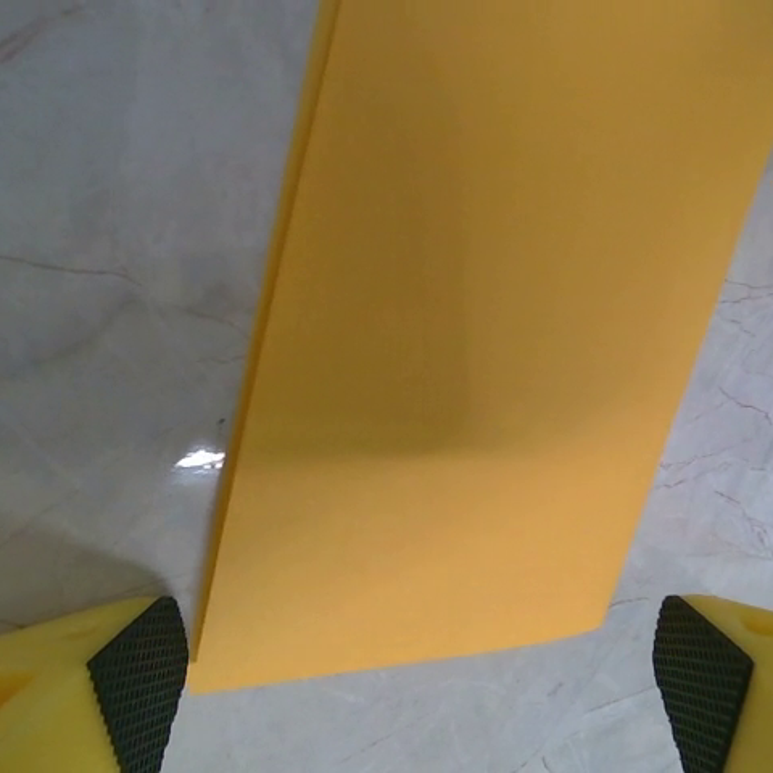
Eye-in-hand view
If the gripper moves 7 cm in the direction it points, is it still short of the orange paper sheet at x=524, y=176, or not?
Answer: no
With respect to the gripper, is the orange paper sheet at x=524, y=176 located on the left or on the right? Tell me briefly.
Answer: Easy: right.
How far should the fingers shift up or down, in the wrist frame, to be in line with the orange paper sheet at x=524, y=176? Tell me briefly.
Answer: 5.9 cm up in the tool frame.
